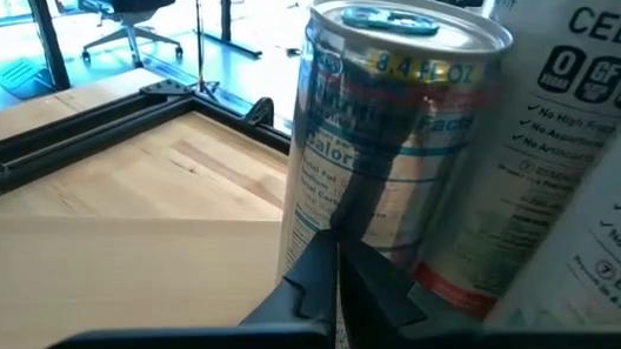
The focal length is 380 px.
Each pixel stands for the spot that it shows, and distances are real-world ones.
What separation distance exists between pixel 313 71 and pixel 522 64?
52 mm

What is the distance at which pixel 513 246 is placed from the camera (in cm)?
11.7

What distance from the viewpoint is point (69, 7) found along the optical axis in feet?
9.416

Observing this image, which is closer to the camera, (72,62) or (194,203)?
(194,203)

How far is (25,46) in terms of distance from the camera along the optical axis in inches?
106.05

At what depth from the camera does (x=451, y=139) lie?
98mm

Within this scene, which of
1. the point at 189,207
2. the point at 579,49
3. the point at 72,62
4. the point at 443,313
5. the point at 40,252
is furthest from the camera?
the point at 72,62

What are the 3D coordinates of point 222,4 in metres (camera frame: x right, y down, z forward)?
(-0.723, -1.408, 3.161)

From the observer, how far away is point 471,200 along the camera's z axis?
11.9 centimetres

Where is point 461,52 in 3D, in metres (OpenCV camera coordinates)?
(0.033, -0.027, 0.083)

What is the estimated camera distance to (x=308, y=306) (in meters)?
0.064

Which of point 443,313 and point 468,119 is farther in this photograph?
point 468,119

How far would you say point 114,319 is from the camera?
16.4 centimetres

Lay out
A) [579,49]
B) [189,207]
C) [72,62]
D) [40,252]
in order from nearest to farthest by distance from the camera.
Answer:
1. [579,49]
2. [40,252]
3. [189,207]
4. [72,62]

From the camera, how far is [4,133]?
0.498 metres

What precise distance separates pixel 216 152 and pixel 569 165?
1.539 feet

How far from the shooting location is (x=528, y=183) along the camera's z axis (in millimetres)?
106

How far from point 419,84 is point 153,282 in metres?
0.155

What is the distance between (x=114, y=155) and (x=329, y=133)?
18.58 inches

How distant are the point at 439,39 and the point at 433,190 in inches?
1.63

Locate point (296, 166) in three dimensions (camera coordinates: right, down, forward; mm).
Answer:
(-4, -2, 115)

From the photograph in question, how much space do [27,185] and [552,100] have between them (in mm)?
509
